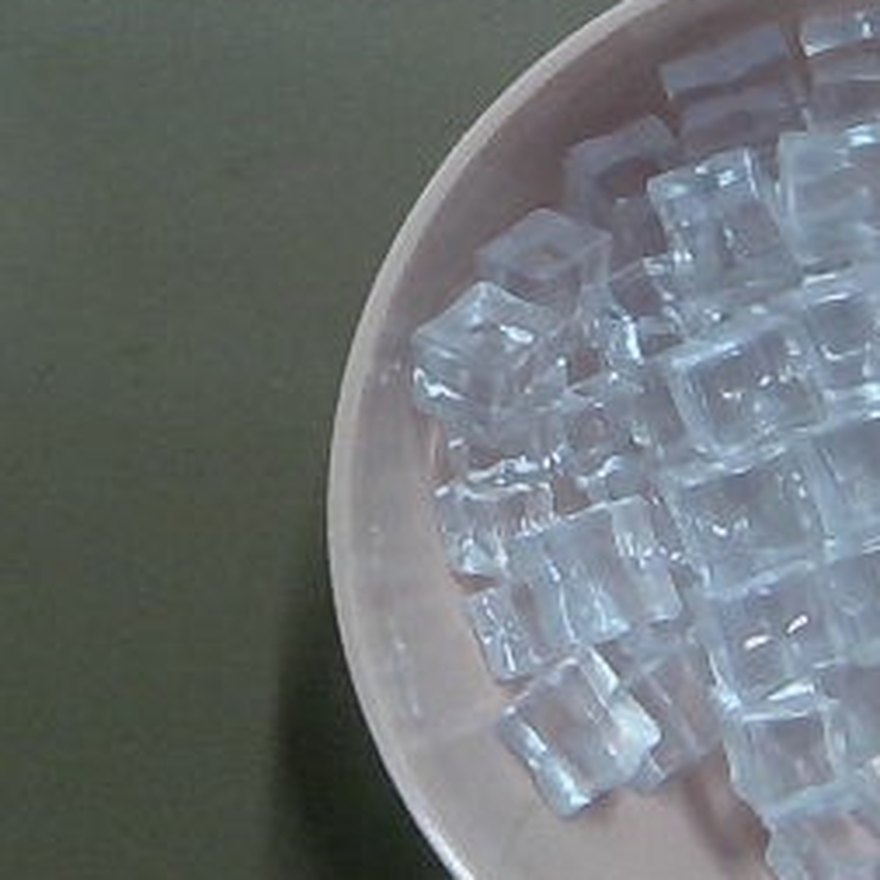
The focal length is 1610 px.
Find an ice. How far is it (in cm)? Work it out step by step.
Position in the image: (579, 728)
Edge pixels: (536, 683), (617, 784)
Span in pixels = √((617 − 536)² + (784 − 683)²) = 129 px
Real span ≈ 2.5 cm
Distance = focal length × real span ÷ span in pixels = 1610 × 2.5 ÷ 129 = 31.2 cm
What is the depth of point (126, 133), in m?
0.372
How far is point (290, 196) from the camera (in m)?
0.370
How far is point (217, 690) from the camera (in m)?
0.370
